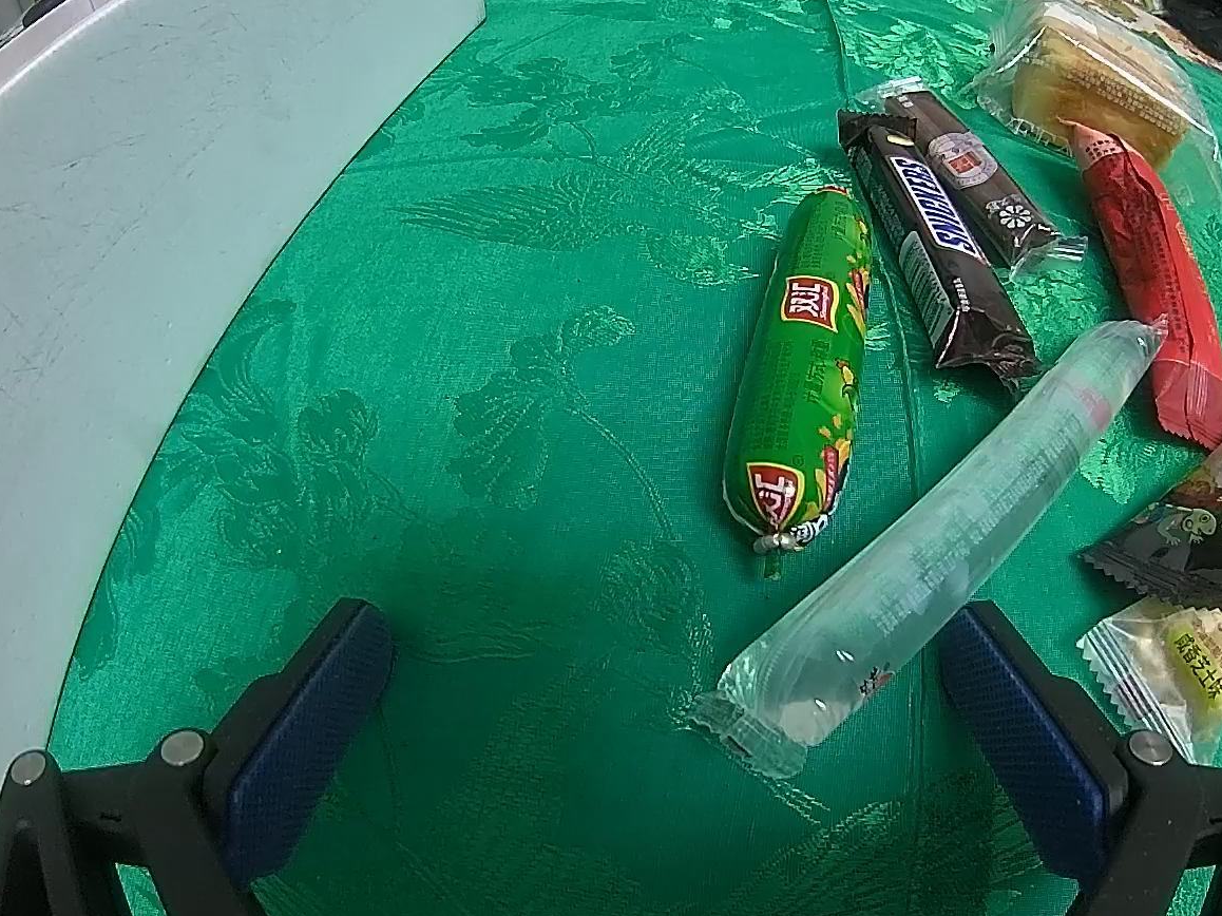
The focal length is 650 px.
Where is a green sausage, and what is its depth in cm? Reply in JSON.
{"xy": [802, 361], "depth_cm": 12.5}
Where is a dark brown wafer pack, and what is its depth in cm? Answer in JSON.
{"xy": [971, 160], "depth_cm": 18.2}
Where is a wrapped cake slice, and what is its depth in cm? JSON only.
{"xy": [1098, 87], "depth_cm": 18.6}
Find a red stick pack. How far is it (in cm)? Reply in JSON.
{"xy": [1161, 287], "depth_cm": 14.5}
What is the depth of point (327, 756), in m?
0.081
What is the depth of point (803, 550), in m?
0.122
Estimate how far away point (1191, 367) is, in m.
0.131
